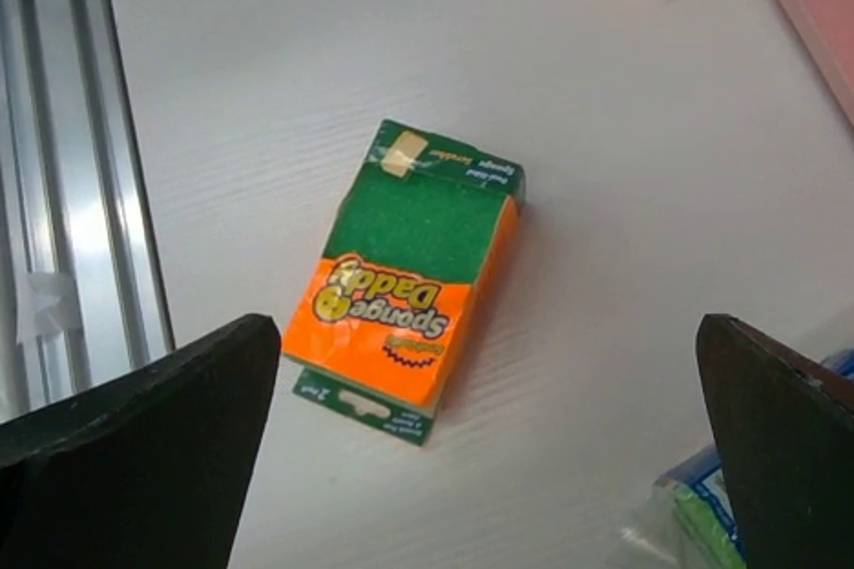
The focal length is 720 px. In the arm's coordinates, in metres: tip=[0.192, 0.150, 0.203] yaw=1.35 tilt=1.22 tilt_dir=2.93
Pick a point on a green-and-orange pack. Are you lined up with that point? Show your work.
Green-and-orange pack: at (426, 223)
Going straight down, the gripper lands at: (500, 423)
Offset right in the picture: about -0.033 m
Offset up in the picture: about 0.082 m
Picture right, in the arm's axes = (cos(yaw), sin(yaw)) = (cos(1.35), sin(1.35)) = (0.219, 0.976)
Picture up, in the arm's axes = (-sin(yaw), cos(yaw)) = (-0.976, 0.219)
Move = offset right * picture right + offset up * picture up = -0.033 * (0.219, 0.976) + 0.082 * (-0.976, 0.219) = (-0.087, -0.014) m
Target = tip + move = (0.192, 0.150) + (-0.087, -0.014) = (0.105, 0.136) m
Length of the move = sqrt((-0.087)^2 + (-0.014)^2) = 0.088 m
Lined up (within 0.02 m)? 0.088 >= 0.02, so no
